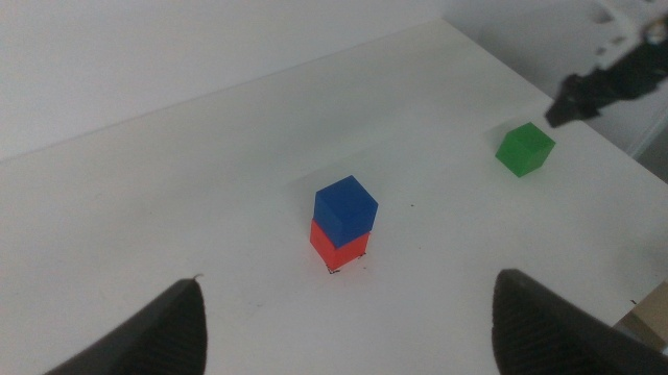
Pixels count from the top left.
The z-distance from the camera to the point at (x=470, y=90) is 81cm.
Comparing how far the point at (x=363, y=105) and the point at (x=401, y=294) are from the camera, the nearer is the point at (x=401, y=294).
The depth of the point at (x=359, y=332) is 53cm.
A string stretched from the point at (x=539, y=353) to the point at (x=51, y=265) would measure 58cm.
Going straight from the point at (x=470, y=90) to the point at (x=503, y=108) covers 7cm.
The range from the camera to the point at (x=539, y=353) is 10cm.
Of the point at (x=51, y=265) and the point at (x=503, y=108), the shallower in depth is the point at (x=51, y=265).
